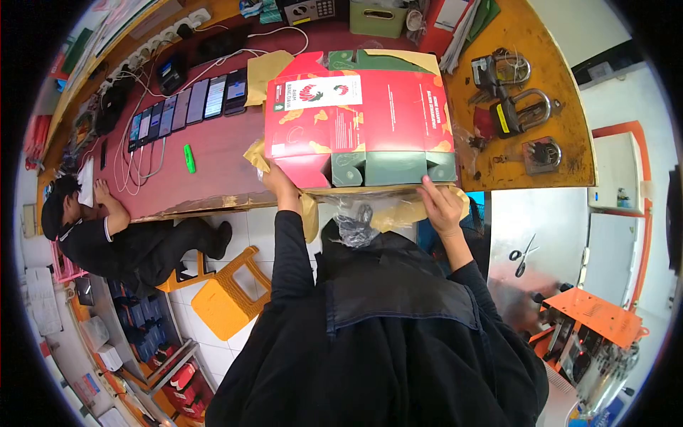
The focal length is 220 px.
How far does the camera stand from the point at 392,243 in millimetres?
613

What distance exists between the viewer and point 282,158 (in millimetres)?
365

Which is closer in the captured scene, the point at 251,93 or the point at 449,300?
the point at 449,300

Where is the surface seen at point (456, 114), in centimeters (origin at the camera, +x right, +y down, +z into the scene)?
(30.8, -30.5, 52.7)

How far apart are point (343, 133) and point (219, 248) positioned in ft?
4.555

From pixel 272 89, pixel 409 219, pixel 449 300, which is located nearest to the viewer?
pixel 449 300

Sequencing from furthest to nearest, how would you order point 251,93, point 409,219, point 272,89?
point 251,93 → point 409,219 → point 272,89

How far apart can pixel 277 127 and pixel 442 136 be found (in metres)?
0.304

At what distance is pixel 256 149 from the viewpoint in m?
0.467

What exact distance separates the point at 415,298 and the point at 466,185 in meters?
0.436

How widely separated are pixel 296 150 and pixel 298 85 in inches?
5.20

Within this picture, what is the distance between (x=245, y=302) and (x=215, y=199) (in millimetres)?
597

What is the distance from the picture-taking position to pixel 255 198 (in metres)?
0.562

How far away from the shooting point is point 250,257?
121.8 cm

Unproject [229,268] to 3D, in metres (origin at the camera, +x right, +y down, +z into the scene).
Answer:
(-0.623, 0.251, 0.996)

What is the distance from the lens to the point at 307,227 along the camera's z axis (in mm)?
507

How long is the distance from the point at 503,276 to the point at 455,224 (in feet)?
1.101

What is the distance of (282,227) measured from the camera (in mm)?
423

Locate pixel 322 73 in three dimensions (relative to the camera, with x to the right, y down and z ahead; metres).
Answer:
(-0.052, -0.279, 0.349)

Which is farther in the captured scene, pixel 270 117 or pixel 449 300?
pixel 270 117

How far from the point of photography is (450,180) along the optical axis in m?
0.370

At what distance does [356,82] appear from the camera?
0.351m
